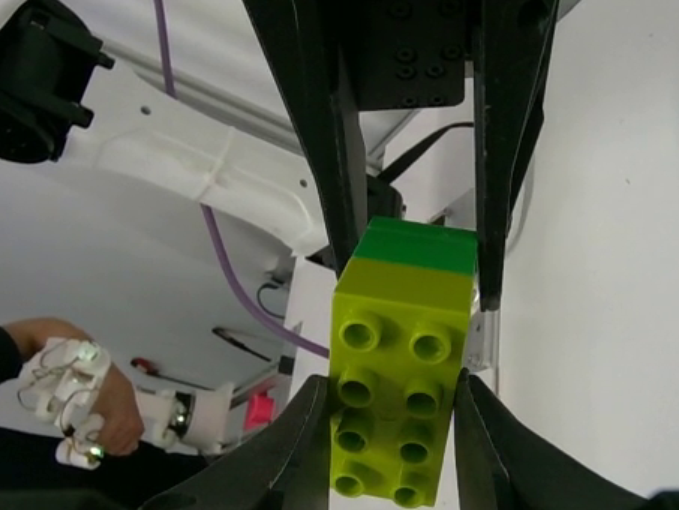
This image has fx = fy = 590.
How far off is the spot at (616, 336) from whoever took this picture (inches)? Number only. 14.9
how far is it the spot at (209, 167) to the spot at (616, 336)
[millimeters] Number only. 312
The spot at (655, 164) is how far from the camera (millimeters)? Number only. 399
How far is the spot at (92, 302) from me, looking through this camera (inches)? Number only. 68.4
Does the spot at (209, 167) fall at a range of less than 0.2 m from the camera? no
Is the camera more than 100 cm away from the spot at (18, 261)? yes
